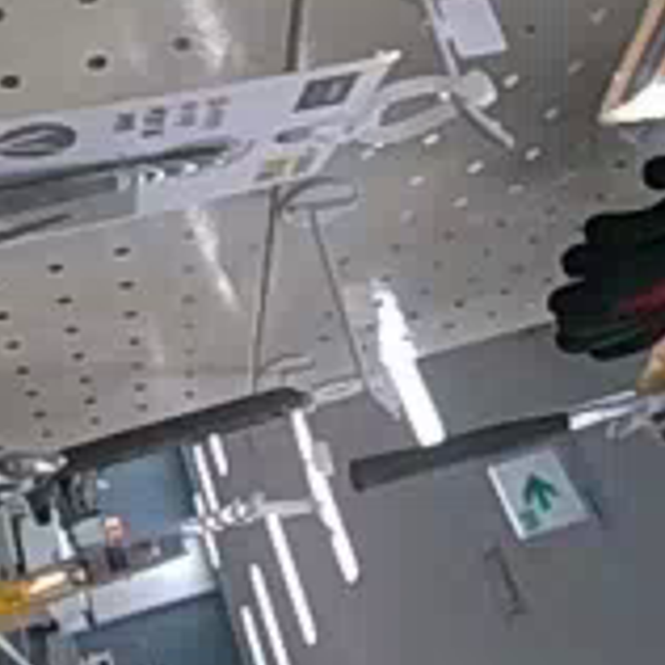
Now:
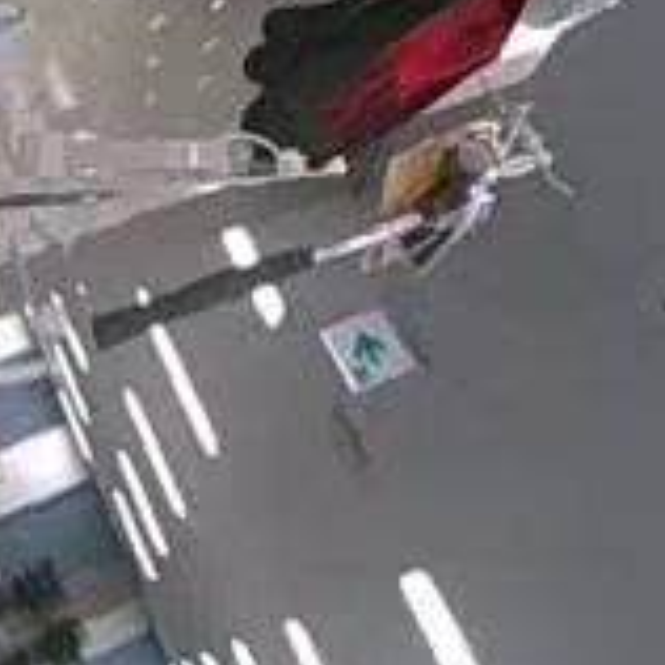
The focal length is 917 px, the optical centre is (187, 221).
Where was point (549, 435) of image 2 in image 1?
out of view
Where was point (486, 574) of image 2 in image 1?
out of view
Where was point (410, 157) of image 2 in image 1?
out of view
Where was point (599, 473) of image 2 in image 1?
out of view
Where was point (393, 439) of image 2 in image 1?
[556, 594]
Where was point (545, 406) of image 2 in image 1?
out of view
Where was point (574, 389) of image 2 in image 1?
out of view
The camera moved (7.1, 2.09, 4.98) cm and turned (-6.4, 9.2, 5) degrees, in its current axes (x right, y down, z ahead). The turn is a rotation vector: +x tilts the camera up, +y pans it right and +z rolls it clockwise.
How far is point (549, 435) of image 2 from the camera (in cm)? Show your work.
Match in image 1: out of view, so can't triangulate
Depth by eye ≈ 225.0 cm
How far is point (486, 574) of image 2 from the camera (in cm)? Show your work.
Match in image 1: out of view, so can't triangulate
Depth by eye ≈ 266.6 cm
